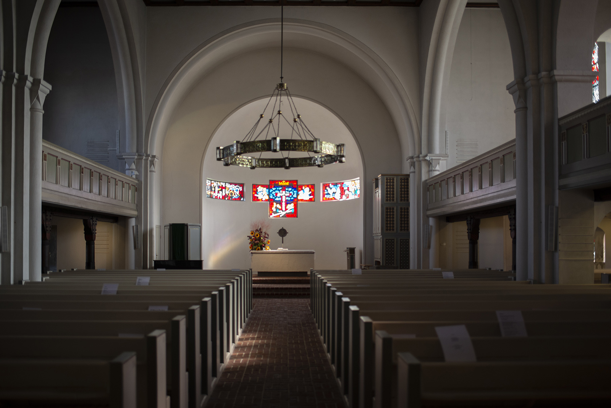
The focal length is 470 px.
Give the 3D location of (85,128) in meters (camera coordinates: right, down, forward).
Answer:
(-6.67, -2.28, 14.24)

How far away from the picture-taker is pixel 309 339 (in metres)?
6.76

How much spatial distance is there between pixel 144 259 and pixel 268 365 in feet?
30.6

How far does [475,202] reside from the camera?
9852 mm

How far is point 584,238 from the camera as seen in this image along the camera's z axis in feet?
22.5

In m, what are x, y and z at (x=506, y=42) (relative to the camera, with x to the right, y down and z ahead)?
(6.17, -4.94, 14.38)

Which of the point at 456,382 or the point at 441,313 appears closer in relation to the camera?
the point at 456,382

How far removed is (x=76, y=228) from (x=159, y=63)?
5.58 meters

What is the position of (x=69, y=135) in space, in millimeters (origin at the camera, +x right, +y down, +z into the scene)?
(-7168, -2092, 14250)

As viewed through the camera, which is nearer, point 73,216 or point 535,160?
point 535,160

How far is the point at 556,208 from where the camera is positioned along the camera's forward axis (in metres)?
6.87

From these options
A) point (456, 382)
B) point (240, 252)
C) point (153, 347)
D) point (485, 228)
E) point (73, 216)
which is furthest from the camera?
point (240, 252)

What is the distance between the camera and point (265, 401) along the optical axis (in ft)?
13.2

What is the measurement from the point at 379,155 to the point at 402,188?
78.1 inches

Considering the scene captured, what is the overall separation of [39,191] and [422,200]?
9.53 m

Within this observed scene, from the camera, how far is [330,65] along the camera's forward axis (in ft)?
51.7

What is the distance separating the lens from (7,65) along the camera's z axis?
718 cm

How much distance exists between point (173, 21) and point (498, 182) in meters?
10.2

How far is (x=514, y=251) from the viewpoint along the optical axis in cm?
973

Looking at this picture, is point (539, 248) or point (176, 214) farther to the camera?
point (176, 214)

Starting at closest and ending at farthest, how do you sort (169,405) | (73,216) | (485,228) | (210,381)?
(169,405), (210,381), (73,216), (485,228)

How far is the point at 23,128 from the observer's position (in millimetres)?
7180

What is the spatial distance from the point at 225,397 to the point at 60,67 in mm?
13495
